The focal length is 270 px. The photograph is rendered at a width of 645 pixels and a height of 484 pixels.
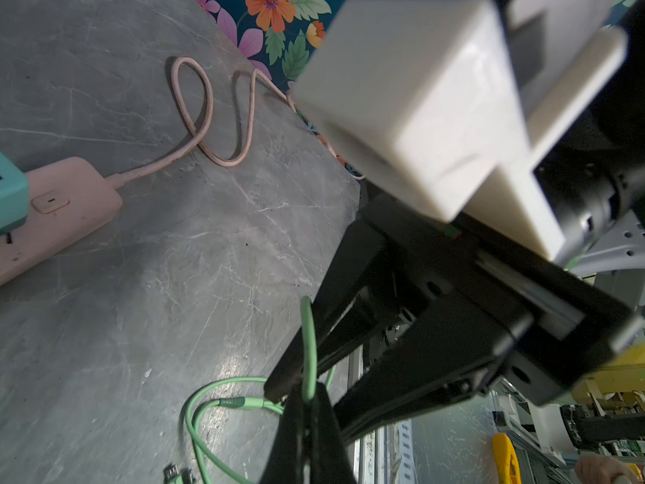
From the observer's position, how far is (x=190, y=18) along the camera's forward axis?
1.263ft

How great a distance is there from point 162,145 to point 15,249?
0.161 metres

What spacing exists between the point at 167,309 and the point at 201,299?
0.103 ft

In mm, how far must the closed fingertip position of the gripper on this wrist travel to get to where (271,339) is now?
210

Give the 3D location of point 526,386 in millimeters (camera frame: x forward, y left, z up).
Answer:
(99, -73, -49)

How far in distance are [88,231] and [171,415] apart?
144mm

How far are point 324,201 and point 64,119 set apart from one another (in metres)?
0.338

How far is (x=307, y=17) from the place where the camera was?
0.455 meters

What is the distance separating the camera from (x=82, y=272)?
192 millimetres

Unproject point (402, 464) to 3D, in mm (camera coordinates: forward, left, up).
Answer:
(367, -107, -281)

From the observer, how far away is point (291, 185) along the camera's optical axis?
0.419 metres

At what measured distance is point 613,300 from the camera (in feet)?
0.252

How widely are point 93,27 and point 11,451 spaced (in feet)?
1.129

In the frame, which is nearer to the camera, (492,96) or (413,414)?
(492,96)

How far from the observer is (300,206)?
16.51 inches

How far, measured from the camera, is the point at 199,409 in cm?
21.7

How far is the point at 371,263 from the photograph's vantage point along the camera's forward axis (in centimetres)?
11.2

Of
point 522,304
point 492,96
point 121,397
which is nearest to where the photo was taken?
point 492,96

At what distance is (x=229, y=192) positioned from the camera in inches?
12.71

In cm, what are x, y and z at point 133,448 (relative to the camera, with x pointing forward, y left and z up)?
(17.8, 12.9, -13.2)

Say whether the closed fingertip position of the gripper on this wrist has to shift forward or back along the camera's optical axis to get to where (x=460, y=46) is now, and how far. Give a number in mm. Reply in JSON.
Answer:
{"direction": "back", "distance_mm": 52}

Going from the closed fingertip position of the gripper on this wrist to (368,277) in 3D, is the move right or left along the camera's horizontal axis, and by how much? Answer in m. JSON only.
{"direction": "right", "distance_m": 0.022}

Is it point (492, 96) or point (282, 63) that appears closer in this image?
point (492, 96)

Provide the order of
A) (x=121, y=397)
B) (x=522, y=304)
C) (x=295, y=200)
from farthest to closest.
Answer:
(x=295, y=200) → (x=121, y=397) → (x=522, y=304)

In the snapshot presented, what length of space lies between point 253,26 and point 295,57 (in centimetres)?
8.3

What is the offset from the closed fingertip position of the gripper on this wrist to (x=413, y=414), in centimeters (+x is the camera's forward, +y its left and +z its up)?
(0.0, -3.5, -0.5)
